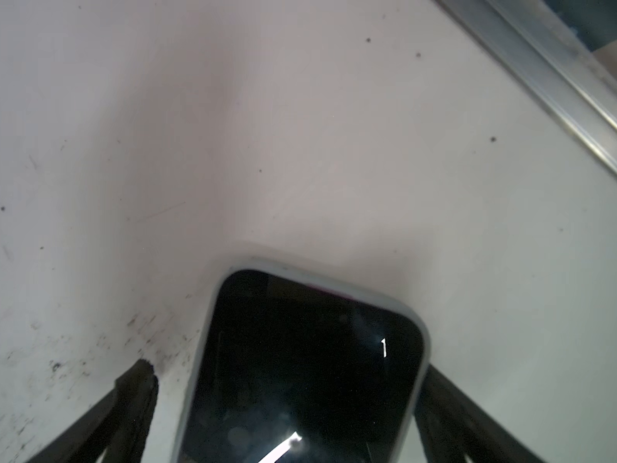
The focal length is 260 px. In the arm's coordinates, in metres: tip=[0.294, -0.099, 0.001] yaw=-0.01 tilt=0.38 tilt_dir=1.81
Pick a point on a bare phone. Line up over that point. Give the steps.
Bare phone: at (312, 362)
Where the gripper would land: (281, 376)
Offset right in the image ≈ 0.011 m
Offset up in the image ≈ 0.008 m
Image right, in the arm's axes = (cos(yaw), sin(yaw)) = (cos(-0.01), sin(-0.01)) = (1.000, -0.010)
Image up, in the arm's axes = (-sin(yaw), cos(yaw)) = (0.010, 1.000)
Move = offset right * image right + offset up * image up = 0.011 * (1.000, -0.010) + 0.008 * (0.010, 1.000) = (0.011, 0.008) m
New position = tip + move = (0.294, -0.099) + (0.011, 0.008) = (0.305, -0.091) m
Distance to move = sqrt(0.011^2 + 0.008^2) = 0.014 m
Lined up before moving (within 0.02 m)? 0.014 < 0.02, so yes
